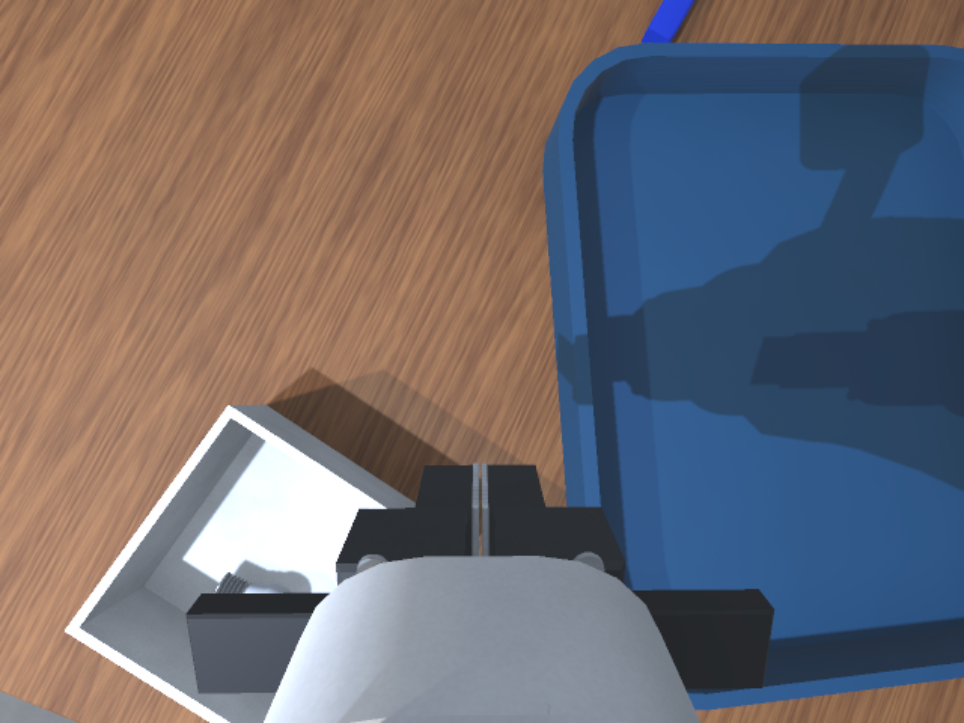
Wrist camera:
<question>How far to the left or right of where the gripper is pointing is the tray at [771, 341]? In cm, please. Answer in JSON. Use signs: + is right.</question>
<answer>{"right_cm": 15.9}</answer>
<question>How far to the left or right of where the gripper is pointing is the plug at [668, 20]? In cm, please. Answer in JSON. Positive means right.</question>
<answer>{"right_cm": 10.2}</answer>
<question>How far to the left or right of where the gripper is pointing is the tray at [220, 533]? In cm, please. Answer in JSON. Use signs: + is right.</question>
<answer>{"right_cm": -12.3}</answer>
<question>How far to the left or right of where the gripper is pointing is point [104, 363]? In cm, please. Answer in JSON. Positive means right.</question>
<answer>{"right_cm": -18.1}</answer>
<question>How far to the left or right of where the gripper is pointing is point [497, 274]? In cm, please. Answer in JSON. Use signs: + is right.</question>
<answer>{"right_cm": 1.0}</answer>
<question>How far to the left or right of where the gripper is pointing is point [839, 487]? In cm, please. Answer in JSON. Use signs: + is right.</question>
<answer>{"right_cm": 19.4}</answer>
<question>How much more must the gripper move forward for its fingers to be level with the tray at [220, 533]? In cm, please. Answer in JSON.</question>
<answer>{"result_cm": 10.5}</answer>
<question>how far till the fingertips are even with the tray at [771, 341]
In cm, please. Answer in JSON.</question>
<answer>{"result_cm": 16.0}</answer>
